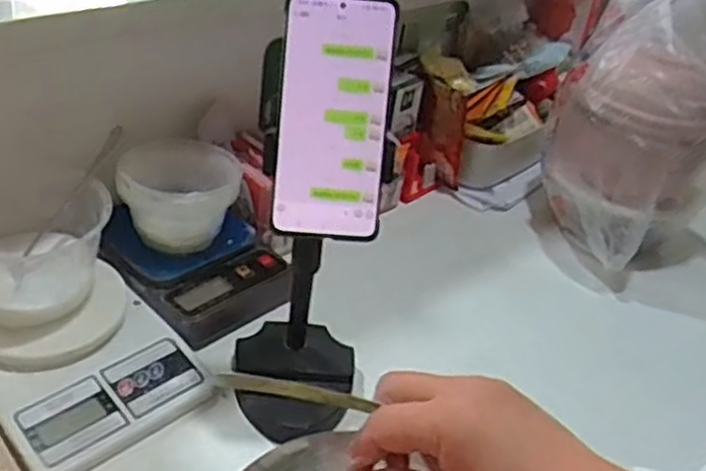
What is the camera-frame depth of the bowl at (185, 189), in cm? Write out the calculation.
Edge pixels: (115, 189), (240, 189)
Actual size parallel to the image plane ≈ 12.6 cm
Size in the image = 240 - 115 = 125 px
Focal length ≈ 740 px
Distance from the camera = focal length * actual size / size in the image = 740 * 12.6 / 125 = 74.6 cm
